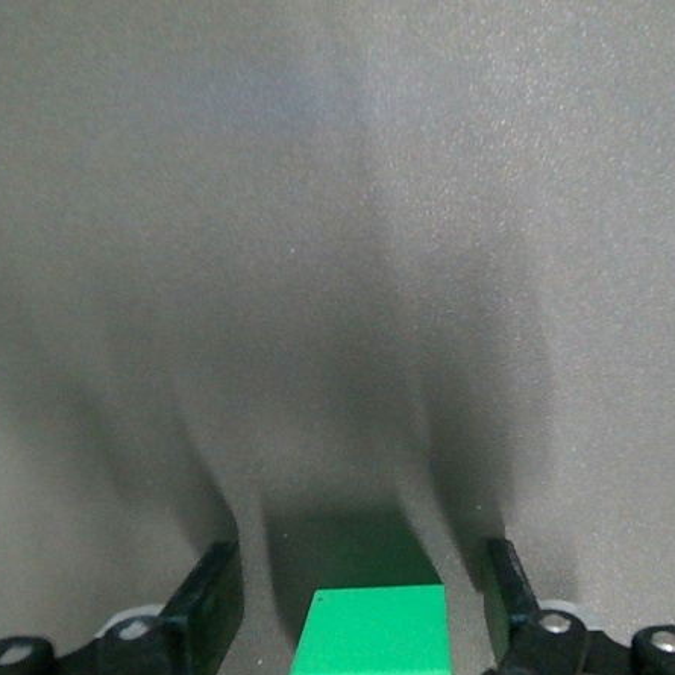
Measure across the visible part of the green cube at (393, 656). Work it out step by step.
Actual size ~ 3.4 cm
Edges: (295, 656), (449, 656)
Size in pixels = 449 - 295 = 154 px
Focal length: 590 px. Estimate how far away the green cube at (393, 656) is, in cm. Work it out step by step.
Distance = focal length * actual size / size in pixels = 590 * 3.4 / 154 = 13.0 cm
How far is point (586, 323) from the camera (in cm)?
14.2
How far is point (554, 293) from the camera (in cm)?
14.1
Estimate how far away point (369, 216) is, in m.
0.138
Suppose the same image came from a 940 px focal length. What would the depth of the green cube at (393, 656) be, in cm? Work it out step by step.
Distance = focal length * actual size / size in pixels = 940 * 3.4 / 154 = 20.8 cm
